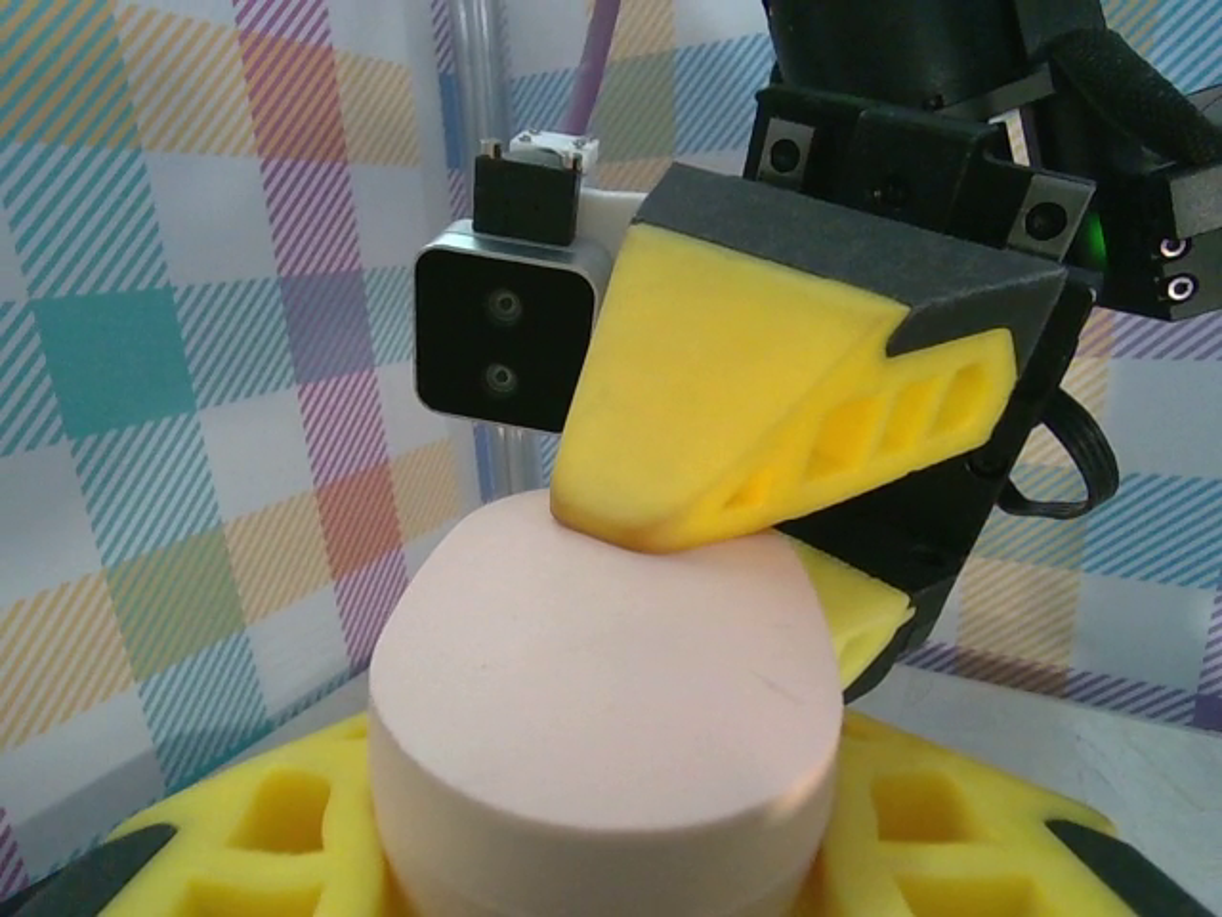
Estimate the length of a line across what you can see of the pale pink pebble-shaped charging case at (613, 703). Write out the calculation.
Physical span ≈ 3.6 cm
Edges: (371, 703), (841, 703)
Apparent span = 841 − 371 = 470 px
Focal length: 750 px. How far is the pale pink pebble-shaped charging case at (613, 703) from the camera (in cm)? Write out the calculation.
Depth = focal length × physical span ÷ apparent span = 750 × 3.6 ÷ 470 = 5.7 cm
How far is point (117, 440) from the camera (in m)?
0.50
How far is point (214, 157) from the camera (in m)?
0.54
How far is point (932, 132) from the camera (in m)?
0.12
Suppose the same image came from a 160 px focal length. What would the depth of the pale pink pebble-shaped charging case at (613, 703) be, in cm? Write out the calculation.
Depth = focal length × physical span ÷ apparent span = 160 × 3.6 ÷ 470 = 1.2 cm
